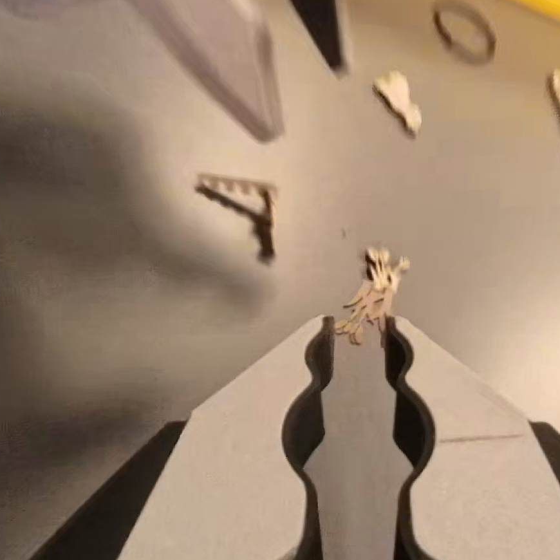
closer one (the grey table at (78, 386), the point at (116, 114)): The grey table at (78, 386).
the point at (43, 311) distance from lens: 18 cm.
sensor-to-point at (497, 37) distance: 31 cm.
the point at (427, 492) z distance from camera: 7 cm.
